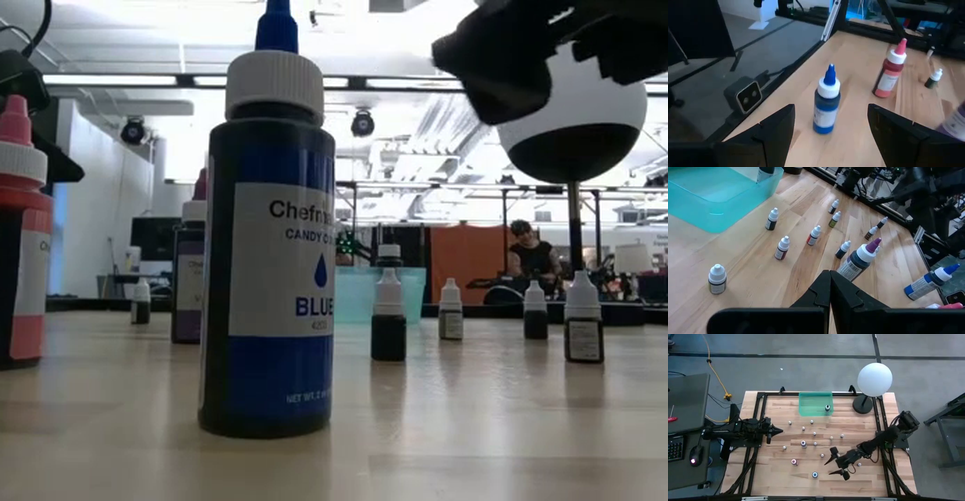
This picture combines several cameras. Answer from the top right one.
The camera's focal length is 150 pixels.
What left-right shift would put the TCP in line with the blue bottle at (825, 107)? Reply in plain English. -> The lateral move that lines the hand up with the blue bottle at (825, 107) is 0.1 cm to the left.
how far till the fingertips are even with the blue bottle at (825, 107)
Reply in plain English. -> Only counting the approach direction, the blue bottle at (825, 107) is forward of the fingertip plane by 7.7 cm.
